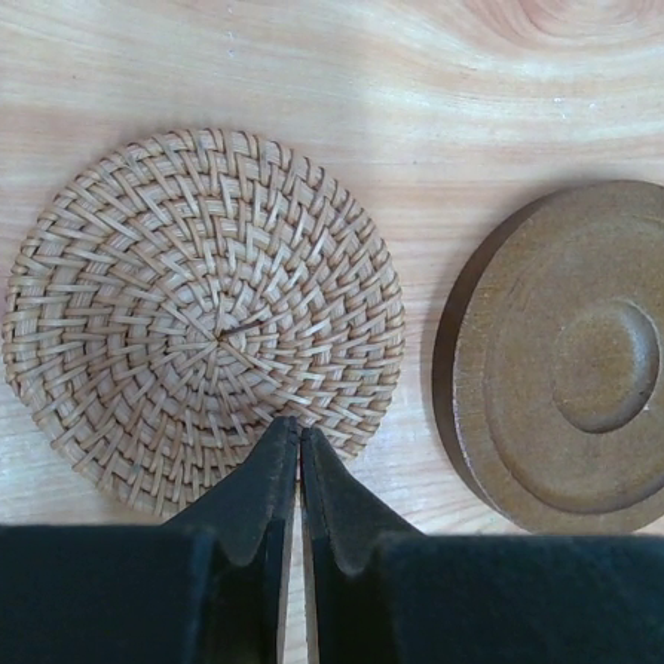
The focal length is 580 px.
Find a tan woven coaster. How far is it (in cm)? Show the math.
Position in the image: (204, 290)
Opposite edges: (8, 375), (387, 252)
Apparent size = sqrt((387 - 8)^2 + (375 - 252)^2) = 398 px
True size ≈ 9.8 cm
Distance from the camera = focal length * true size / apparent size = 580 * 9.8 / 398 = 14.3 cm
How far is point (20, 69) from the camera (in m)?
0.129
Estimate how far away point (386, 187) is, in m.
0.156
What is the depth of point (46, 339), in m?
0.132
